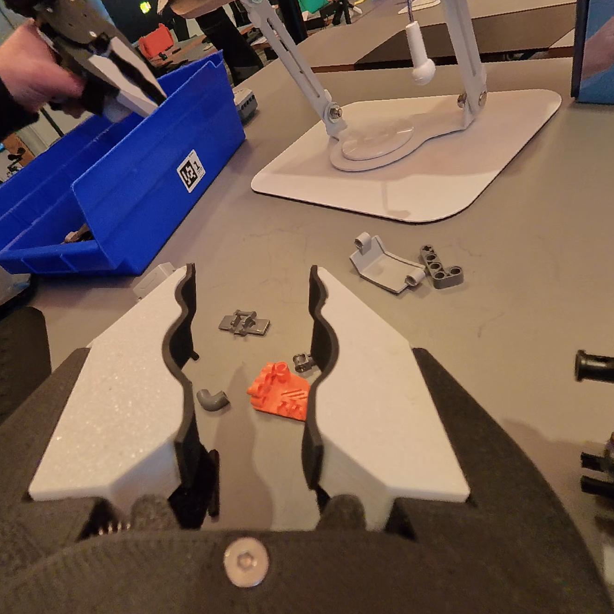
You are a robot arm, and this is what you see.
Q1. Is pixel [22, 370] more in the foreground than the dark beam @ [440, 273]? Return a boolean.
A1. False

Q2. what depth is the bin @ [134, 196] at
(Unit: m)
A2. 0.325 meters

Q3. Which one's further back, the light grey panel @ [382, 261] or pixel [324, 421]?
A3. The light grey panel @ [382, 261]

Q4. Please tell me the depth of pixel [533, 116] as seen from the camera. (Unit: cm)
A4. 30.0 centimeters

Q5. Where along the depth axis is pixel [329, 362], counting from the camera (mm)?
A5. 100 millimeters

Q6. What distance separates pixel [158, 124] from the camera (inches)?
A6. 13.5 inches

